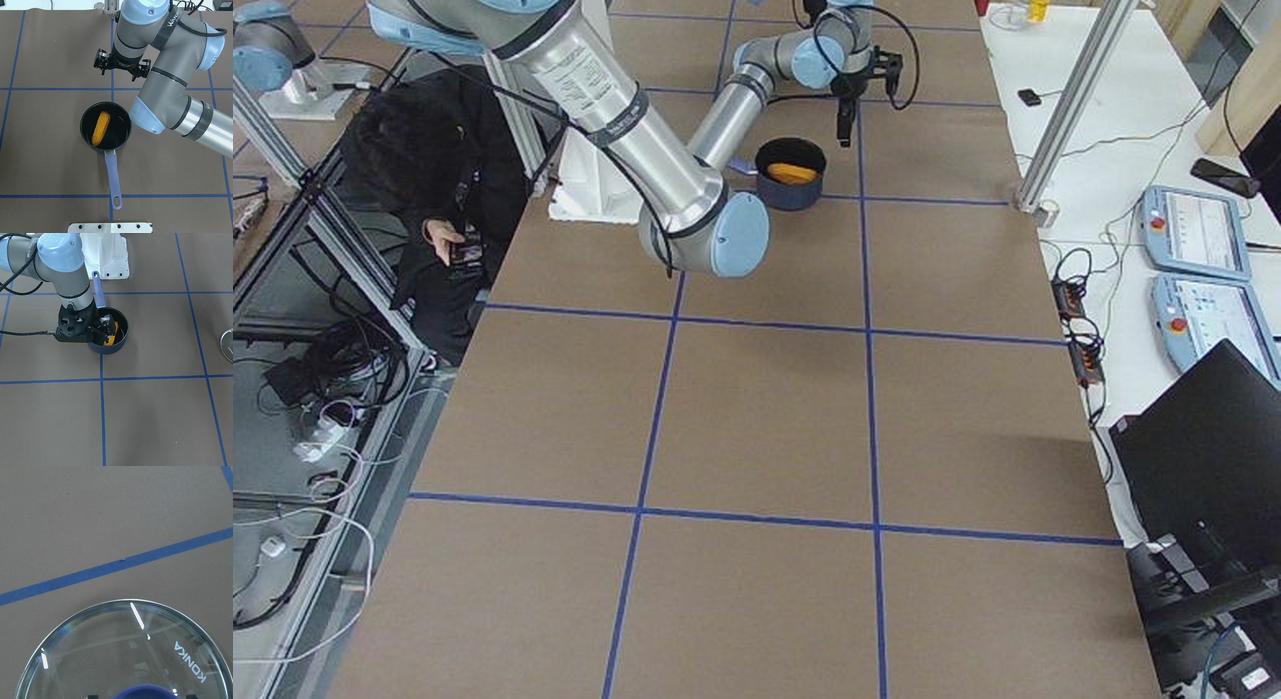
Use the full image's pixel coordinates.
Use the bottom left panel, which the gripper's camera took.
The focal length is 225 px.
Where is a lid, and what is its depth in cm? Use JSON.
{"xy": [130, 650], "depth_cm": 19.7}
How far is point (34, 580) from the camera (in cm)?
20.3
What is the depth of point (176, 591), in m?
0.209
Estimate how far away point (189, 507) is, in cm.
22.5
